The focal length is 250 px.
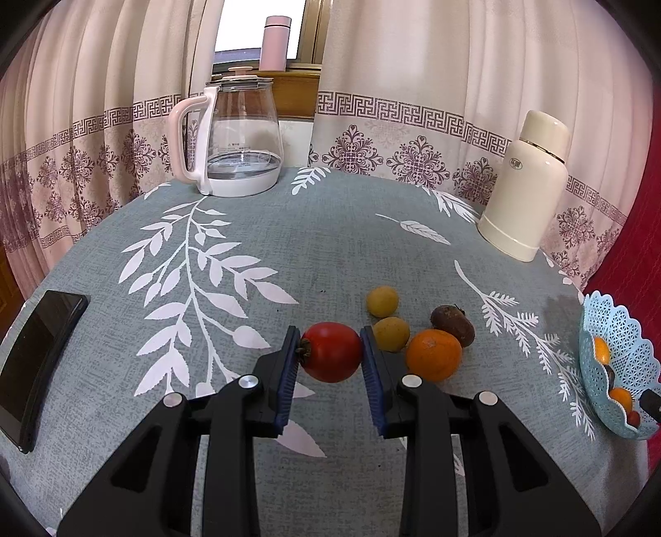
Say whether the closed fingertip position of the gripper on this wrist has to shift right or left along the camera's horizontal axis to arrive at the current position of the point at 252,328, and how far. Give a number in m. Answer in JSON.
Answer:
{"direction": "left", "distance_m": 0.056}

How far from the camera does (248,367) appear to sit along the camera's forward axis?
0.153m

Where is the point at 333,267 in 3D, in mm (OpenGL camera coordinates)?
(6, 4, -249)

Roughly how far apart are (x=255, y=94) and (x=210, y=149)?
108 millimetres

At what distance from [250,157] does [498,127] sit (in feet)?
1.832

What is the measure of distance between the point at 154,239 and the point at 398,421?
0.293 m

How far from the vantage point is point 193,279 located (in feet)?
0.685

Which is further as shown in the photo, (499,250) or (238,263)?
(499,250)

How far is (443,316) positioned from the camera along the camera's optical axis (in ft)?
0.577

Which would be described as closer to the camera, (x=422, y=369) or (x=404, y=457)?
(x=404, y=457)

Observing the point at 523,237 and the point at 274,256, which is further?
the point at 523,237

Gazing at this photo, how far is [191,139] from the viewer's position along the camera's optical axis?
494mm

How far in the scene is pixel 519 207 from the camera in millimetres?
301

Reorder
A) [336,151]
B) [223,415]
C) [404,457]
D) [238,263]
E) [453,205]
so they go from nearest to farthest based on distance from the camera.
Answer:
[223,415] < [404,457] < [238,263] < [453,205] < [336,151]

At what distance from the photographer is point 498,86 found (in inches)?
14.54

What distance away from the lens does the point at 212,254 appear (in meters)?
0.240

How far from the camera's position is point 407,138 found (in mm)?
489

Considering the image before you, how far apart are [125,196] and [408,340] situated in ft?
2.499

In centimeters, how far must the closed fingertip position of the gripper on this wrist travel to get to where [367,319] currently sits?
7.9

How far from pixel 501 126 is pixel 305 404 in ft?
2.184

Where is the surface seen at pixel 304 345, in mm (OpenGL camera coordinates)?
(-10, -33, -108)

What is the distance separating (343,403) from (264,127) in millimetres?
387

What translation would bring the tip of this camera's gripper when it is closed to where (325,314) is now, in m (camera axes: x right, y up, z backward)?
(-0.002, 0.000, -0.071)

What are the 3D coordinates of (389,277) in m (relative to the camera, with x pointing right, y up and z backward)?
(0.061, -0.007, -0.247)

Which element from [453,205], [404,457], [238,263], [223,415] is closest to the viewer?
[223,415]

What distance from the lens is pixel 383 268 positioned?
257 mm

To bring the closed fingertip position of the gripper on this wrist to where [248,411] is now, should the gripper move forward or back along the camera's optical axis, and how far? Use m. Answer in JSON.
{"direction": "back", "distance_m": 0.063}
